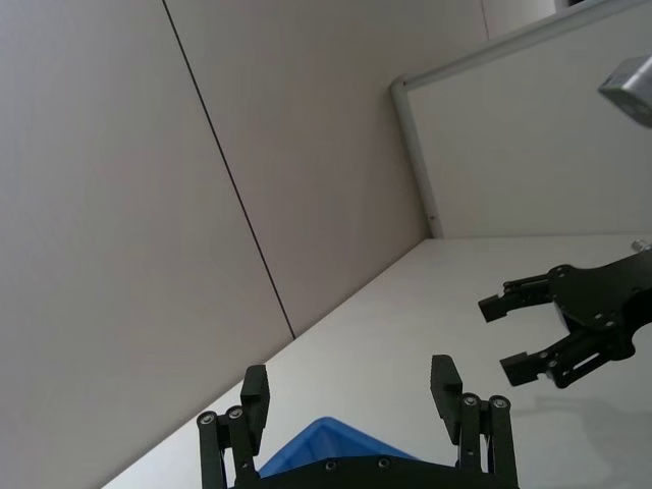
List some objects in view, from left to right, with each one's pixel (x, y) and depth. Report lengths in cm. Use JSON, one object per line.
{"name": "blue plastic bin", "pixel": [326, 437], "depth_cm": 33.2}
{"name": "whiteboard", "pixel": [515, 136], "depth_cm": 69.5}

